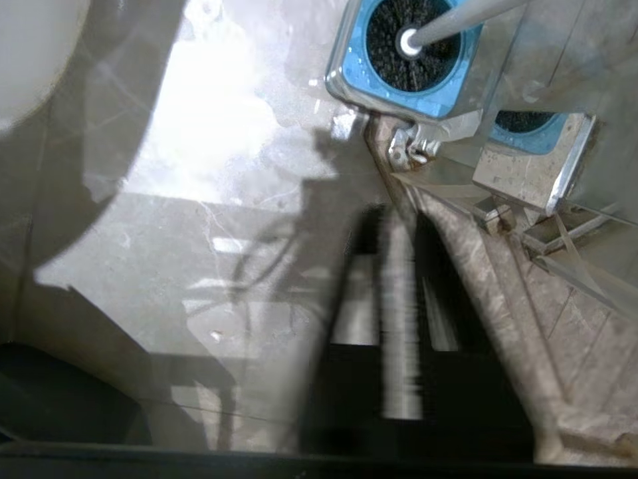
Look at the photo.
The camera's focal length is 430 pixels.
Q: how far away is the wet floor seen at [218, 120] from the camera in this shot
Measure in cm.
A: 51.1 cm from the camera.
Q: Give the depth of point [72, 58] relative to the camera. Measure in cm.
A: The depth is 48.1 cm.
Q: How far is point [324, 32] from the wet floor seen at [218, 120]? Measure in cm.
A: They're about 15.6 cm apart.
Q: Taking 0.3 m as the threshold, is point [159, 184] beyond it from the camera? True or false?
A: True.
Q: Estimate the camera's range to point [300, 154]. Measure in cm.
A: Depth: 52.8 cm.
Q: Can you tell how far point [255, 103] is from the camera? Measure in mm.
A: 508 mm.
